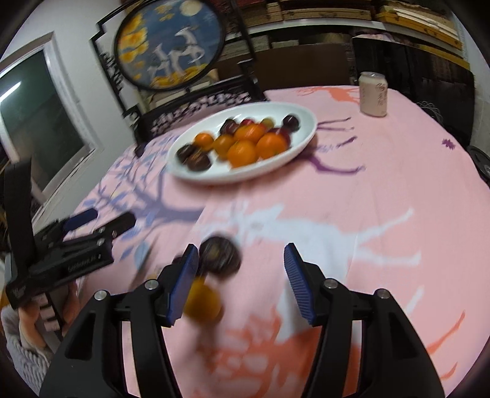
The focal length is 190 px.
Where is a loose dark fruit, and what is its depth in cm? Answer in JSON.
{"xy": [220, 256], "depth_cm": 15.8}
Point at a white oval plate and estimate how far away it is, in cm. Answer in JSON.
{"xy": [303, 121], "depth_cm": 29.0}
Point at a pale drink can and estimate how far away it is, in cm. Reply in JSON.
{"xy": [373, 93], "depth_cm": 25.9}
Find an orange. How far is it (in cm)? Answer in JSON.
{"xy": [203, 302], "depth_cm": 12.1}
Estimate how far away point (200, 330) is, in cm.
12.9
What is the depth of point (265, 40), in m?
0.84
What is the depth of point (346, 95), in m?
0.40
